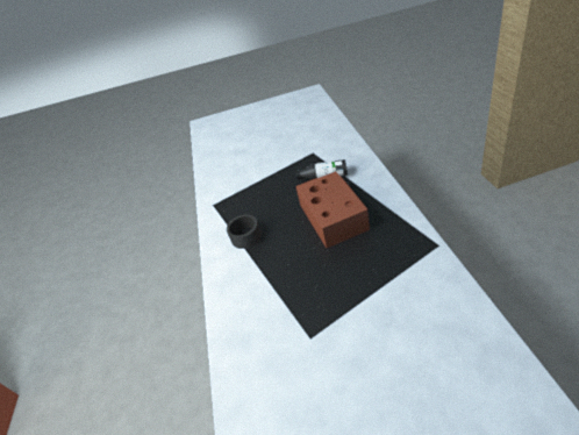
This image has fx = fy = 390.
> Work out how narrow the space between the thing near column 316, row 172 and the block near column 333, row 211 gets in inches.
2
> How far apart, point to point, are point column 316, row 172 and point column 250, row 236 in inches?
12
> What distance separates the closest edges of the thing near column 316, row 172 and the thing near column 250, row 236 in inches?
9
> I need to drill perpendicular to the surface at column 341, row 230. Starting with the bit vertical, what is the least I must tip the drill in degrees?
90
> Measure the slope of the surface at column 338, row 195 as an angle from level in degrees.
0
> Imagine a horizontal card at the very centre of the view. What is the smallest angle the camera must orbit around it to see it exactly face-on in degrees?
47
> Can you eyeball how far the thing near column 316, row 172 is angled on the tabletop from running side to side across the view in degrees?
0
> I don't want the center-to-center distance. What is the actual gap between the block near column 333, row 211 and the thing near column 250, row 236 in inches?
6
